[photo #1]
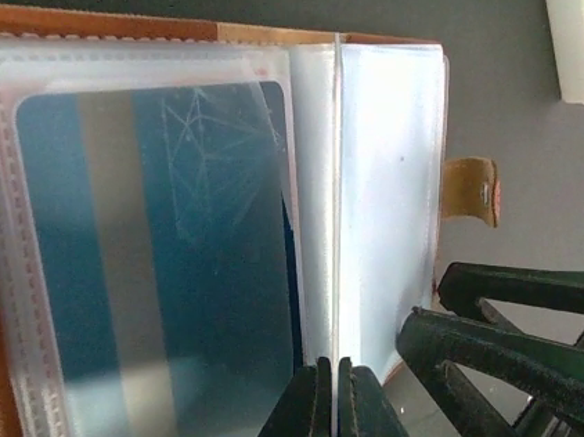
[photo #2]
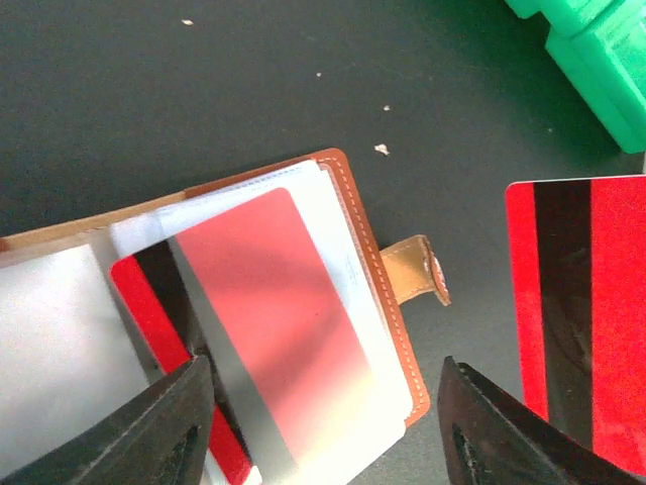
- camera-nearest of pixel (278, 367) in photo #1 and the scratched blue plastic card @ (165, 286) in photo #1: the scratched blue plastic card @ (165, 286) in photo #1
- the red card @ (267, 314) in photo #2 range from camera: 11.1 centimetres
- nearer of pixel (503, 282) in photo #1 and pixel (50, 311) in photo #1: pixel (50, 311) in photo #1
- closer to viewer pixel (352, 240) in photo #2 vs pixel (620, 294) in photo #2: pixel (620, 294) in photo #2
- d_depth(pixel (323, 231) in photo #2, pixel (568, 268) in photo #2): 3.3 centimetres
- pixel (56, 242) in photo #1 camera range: 7.1 centimetres
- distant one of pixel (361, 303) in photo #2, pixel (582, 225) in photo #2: pixel (361, 303) in photo #2
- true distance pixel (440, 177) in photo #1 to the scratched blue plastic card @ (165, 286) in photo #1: 11.0 centimetres
